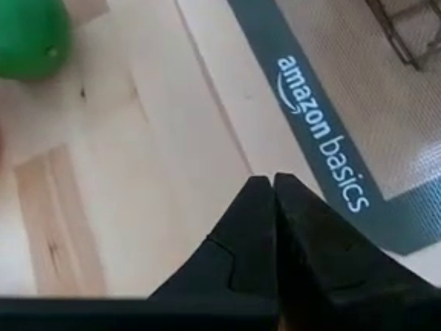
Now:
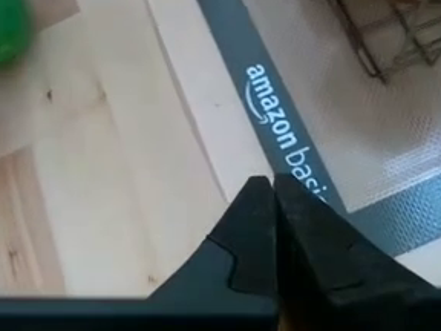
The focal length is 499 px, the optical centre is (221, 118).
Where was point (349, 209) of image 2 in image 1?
[386, 196]
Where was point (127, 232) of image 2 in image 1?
[164, 224]
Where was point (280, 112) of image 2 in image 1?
[313, 102]
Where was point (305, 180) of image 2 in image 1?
[340, 168]
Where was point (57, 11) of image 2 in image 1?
[87, 10]
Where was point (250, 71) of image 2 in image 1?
[281, 62]
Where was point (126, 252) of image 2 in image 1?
[163, 244]
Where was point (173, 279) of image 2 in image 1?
on the gripper
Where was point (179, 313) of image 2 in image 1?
on the gripper
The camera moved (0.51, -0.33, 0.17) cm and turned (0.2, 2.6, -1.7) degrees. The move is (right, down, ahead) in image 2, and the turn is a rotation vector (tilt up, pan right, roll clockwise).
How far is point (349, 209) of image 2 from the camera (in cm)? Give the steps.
Match in image 1: (386, 196)
Lens distortion: small
Without the rotation = (386, 196) rotated by (-0.2, -2.6, 1.7) degrees = (359, 201)
Shift in x = 359 − 349 = 10 px
Pixels from centre = 359 − 221 = 138 px
Depth = (focal length × move right − pixels from centre × move ahead) ÷ shift = (499 × 0.51 − 138 × 0.17) ÷ 10 = (254.49 − 23.46) ÷ 10 = 231.03 ÷ 10 = 23.1 cm
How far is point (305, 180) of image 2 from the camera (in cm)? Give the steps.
Match in image 1: (340, 168)
Lens distortion: small
Without the rotation = (340, 168) rotated by (-0.2, -2.6, 1.7) degrees = (315, 172)
Shift in x = 315 − 305 = 10 px
Pixels from centre = 315 − 221 = 94 px
Depth = (focal length × move right − pixels from centre × move ahead) ÷ shift = (499 × 0.51 − 94 × 0.17) ÷ 10 = (254.49 − 15.98) ÷ 10 = 238.51 ÷ 10 = 23.9 cm
